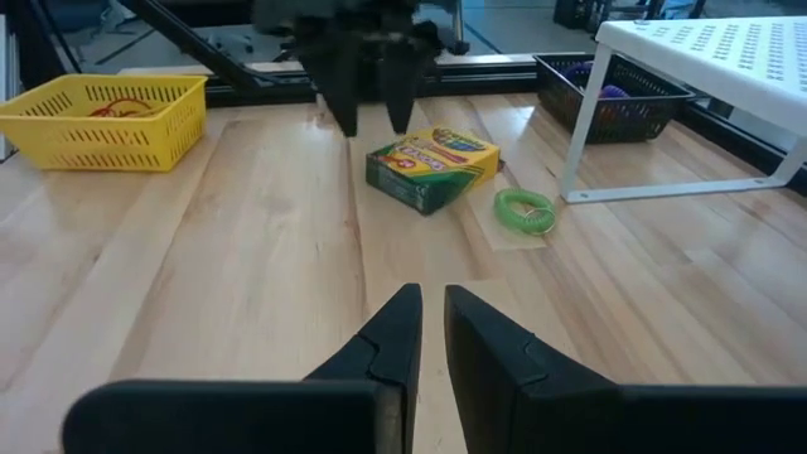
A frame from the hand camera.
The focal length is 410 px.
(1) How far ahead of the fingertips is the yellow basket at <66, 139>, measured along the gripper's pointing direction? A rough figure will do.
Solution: 10 in
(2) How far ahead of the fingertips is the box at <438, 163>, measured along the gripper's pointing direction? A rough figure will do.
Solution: 9 in
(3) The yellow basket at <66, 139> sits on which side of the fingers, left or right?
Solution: left
